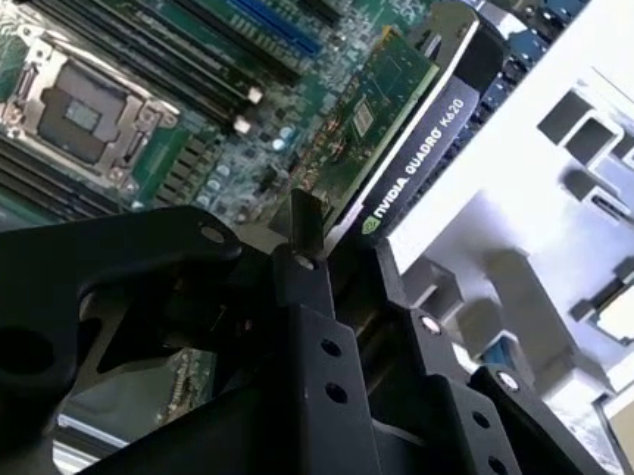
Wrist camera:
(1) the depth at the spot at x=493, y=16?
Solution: about 0.253 m
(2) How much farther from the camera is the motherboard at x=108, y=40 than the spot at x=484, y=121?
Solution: about 0.118 m
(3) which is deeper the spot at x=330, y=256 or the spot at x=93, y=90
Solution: the spot at x=93, y=90
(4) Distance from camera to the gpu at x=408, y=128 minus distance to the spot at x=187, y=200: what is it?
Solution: about -0.269 m
